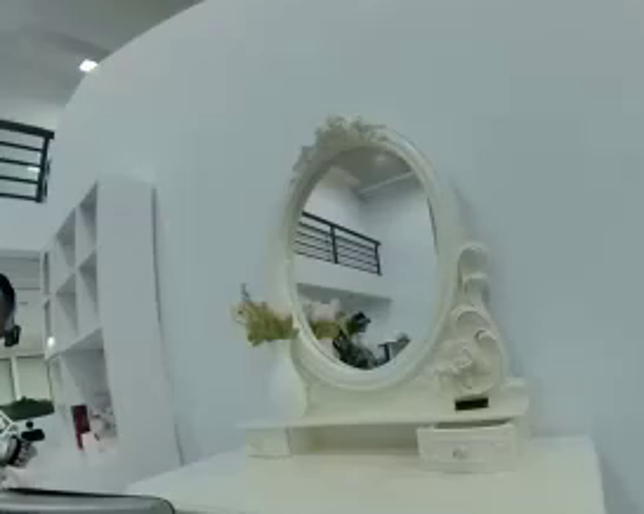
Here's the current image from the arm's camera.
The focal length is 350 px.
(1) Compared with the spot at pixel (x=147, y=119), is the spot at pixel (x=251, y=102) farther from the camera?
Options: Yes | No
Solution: No
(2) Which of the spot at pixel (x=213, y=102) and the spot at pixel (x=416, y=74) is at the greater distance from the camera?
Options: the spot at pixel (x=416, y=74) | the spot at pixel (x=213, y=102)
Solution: the spot at pixel (x=213, y=102)
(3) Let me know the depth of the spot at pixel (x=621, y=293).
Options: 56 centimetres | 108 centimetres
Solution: 56 centimetres
